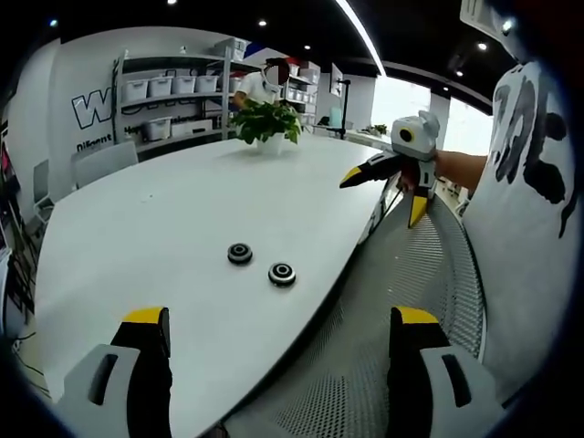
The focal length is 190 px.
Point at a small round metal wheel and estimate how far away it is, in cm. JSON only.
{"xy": [240, 255], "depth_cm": 32.2}
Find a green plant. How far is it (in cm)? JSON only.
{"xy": [260, 120], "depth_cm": 84.6}
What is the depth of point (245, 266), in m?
0.325
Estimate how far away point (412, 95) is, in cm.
349.0
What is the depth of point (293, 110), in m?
0.939
